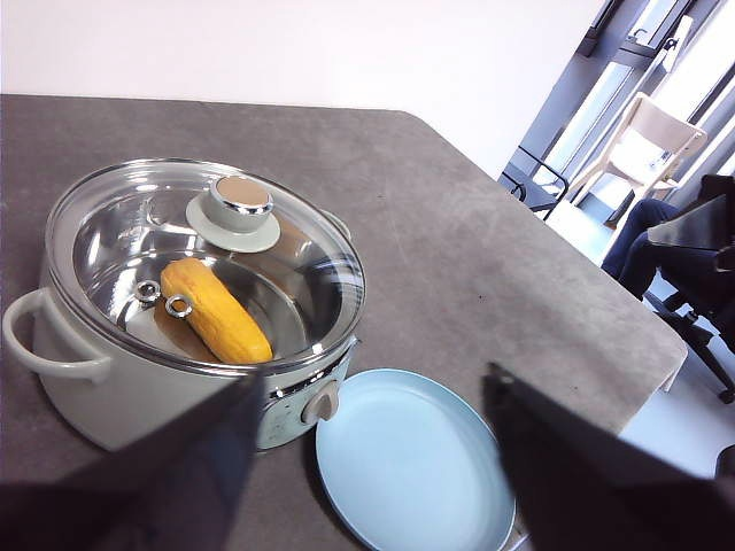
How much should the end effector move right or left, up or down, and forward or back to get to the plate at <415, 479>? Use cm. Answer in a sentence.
In the tool frame, the plate at <415, 479> is offset from the fingertips by 3.6 centimetres right, 27.1 centimetres down and 26.9 centimetres forward.

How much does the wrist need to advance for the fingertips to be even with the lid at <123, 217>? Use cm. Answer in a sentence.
The remaining forward travel before the fingers are even with the lid at <123, 217> is 31.4 centimetres.

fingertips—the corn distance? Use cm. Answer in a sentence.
The corn is located 31.9 centimetres from the end effector's fingertips.

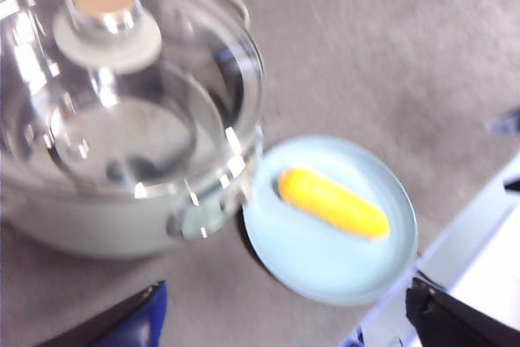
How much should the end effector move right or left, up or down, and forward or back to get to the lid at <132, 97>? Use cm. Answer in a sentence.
In the tool frame, the lid at <132, 97> is offset from the fingertips by 16.1 centimetres left, 3.7 centimetres up and 31.6 centimetres forward.

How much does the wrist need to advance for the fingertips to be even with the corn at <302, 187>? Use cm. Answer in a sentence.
The remaining forward travel before the fingers are even with the corn is 28.9 centimetres.

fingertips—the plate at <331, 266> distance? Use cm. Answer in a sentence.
The plate is located 29.8 centimetres from the end effector's fingertips.

